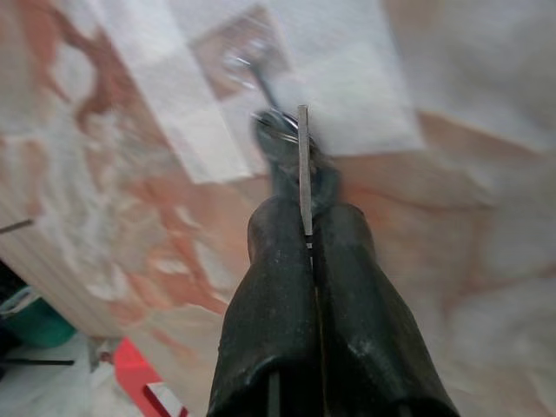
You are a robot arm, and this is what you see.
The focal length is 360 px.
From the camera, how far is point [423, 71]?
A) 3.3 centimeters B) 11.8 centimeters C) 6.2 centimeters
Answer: B) 11.8 centimeters
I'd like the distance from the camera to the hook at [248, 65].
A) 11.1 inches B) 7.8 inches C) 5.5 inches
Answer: C) 5.5 inches
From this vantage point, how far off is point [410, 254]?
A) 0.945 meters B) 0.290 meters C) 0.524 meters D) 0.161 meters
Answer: D) 0.161 meters
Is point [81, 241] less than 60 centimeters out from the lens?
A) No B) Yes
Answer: B) Yes
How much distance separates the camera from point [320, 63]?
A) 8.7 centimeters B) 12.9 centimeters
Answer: B) 12.9 centimeters
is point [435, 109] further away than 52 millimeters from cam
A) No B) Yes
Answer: B) Yes
